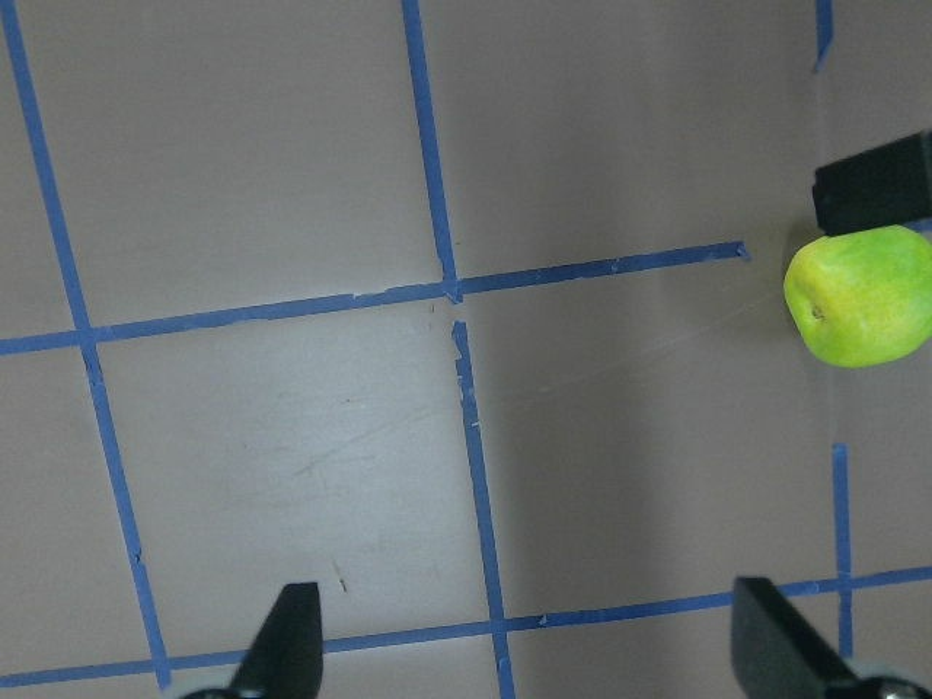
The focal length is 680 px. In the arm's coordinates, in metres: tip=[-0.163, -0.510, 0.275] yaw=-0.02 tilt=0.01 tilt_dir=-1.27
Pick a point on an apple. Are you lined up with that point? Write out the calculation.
Apple: at (855, 287)
Where the gripper would land: (490, 385)
Gap right in the picture ≈ 0.200 m
Gap up in the picture ≈ 0.060 m
Picture right, in the arm's axes = (cos(yaw), sin(yaw)) = (cos(-0.02), sin(-0.02)) = (1.000, -0.020)
Picture up, in the arm's axes = (-sin(yaw), cos(yaw)) = (0.020, 1.000)
Move = gap right × picture right + gap up × picture up = 0.200 × (1.000, -0.020) + 0.060 × (0.020, 1.000) = (0.201, 0.056) m
Goal = tip + move = (-0.163, -0.510) + (0.201, 0.056) = (0.038, -0.454) m
Length of the move = √(0.201² + 0.056²) = 0.209 m
Lined up (within 0.02 m)? 0.209 ≥ 0.02, so no
